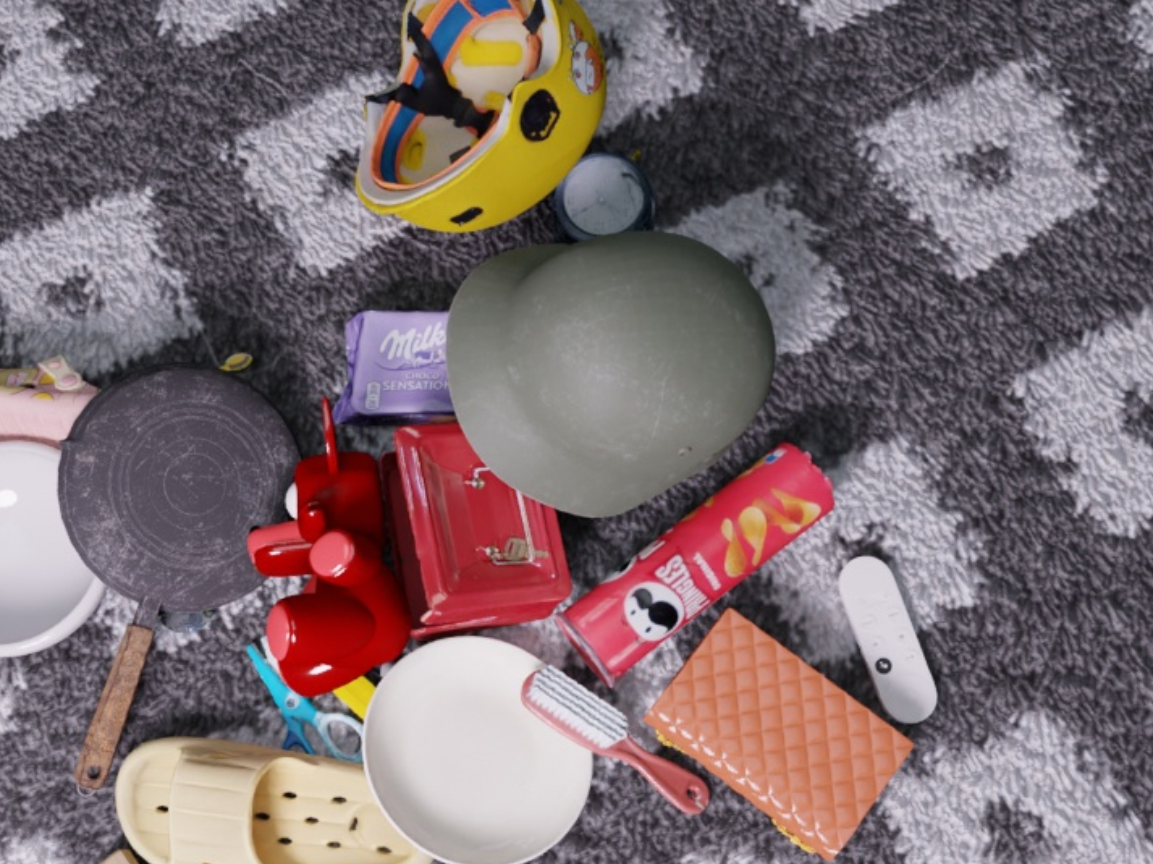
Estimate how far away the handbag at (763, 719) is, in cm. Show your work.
Edge pixels: (682, 666), (872, 806)
Physical size parallel to the image plane ≈ 18.1 cm
Size in pixels = √((872 - 682)² + (806 - 666)²) = 236 px
Focal length ≈ 1480 px
Depth = focal length × physical size / size in pixels = 1480 × 18.1 / 236 = 113.5 cm
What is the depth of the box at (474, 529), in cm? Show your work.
Edge pixels: (453, 421), (485, 627)
Physical size parallel to the image plane ≈ 16.6 cm
Size in pixels = √((485 - 453)² + (627 - 421)²) = 208 px
Depth = focal length × physical size / size in pixels = 1480 × 16.6 / 208 = 118.1 cm
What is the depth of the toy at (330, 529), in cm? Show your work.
Edge pixels: (322, 399), (380, 665)
Physical size parallel to the image plane ≈ 20.9 cm
Size in pixels = √((380 - 322)² + (665 - 399)²) = 272 px
Depth = focal length × physical size / size in pixels = 1480 × 20.9 / 272 = 113.7 cm
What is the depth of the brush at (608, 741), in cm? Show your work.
Edge pixels: (526, 678), (709, 801)
Physical size parallel to the image plane ≈ 17.0 cm
Size in pixels = √((709 - 526)² + (801 - 678)²) = 220 px
Depth = focal length × physical size / size in pixels = 1480 × 17.0 / 220 = 114.4 cm
